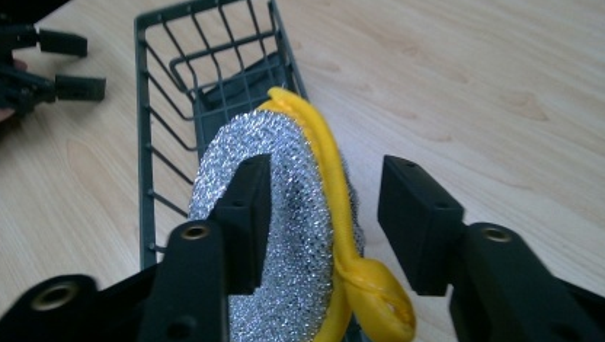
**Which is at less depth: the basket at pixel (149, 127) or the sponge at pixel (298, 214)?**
sponge

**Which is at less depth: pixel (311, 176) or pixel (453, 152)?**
pixel (311, 176)

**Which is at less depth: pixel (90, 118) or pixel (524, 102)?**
pixel (524, 102)

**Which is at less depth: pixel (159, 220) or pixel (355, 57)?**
pixel (159, 220)

